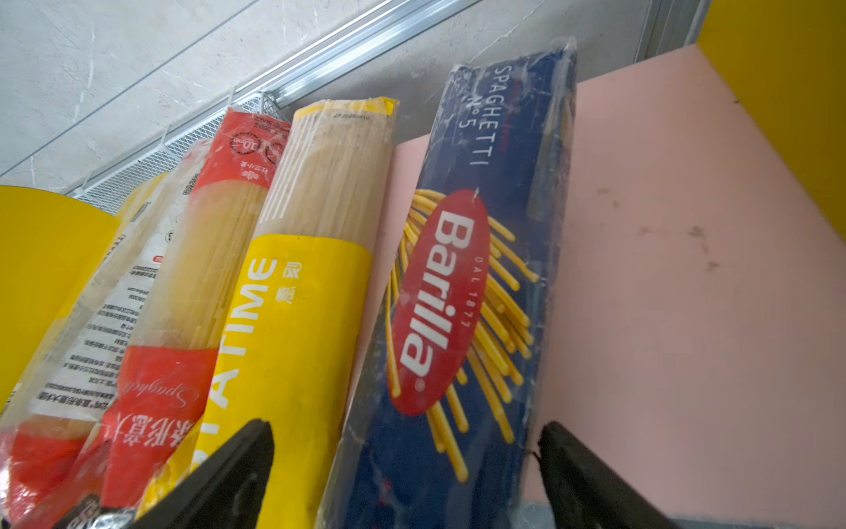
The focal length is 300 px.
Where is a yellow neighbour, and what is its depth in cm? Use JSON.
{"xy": [293, 321], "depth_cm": 14.4}
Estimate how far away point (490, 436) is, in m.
0.082
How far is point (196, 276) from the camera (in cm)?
17.7
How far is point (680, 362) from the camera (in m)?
0.109
